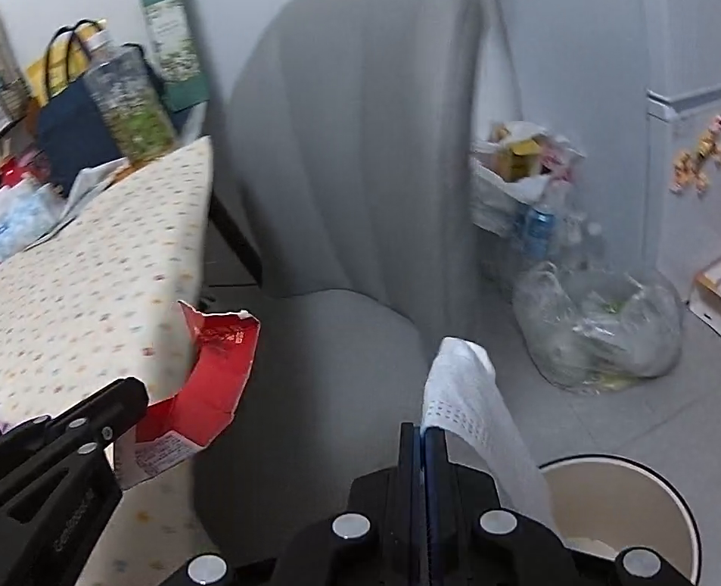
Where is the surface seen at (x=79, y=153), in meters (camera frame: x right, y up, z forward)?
(-0.493, 0.243, 0.676)

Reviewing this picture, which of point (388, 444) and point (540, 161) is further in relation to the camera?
point (540, 161)

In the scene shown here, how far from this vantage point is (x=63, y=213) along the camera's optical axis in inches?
25.80

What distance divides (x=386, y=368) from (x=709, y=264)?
2.972 feet

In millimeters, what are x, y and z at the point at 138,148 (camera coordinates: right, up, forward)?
(-346, 221, 634)

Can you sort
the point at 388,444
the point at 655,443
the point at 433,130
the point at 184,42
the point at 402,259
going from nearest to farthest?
the point at 433,130 → the point at 388,444 → the point at 402,259 → the point at 655,443 → the point at 184,42

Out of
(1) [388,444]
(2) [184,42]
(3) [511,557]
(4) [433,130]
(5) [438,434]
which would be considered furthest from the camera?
(2) [184,42]

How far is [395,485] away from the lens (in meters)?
0.092

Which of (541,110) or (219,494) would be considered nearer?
(219,494)

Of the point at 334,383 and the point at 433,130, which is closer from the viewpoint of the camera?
the point at 433,130

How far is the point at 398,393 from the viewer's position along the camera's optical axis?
0.575 m

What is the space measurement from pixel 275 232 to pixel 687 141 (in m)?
0.773

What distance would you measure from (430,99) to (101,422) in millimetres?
332

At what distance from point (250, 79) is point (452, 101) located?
418mm

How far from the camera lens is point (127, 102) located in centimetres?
58.8

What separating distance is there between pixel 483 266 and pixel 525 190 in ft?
1.262

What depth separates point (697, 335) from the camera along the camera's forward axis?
35.94 inches

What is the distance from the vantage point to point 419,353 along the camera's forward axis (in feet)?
2.009

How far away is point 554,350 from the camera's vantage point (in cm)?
91.1

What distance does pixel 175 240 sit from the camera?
0.419 m

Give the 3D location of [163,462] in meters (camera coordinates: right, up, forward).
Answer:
(-0.091, -0.074, 0.186)

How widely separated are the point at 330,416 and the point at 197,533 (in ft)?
1.127

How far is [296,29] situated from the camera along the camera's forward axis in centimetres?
58.8
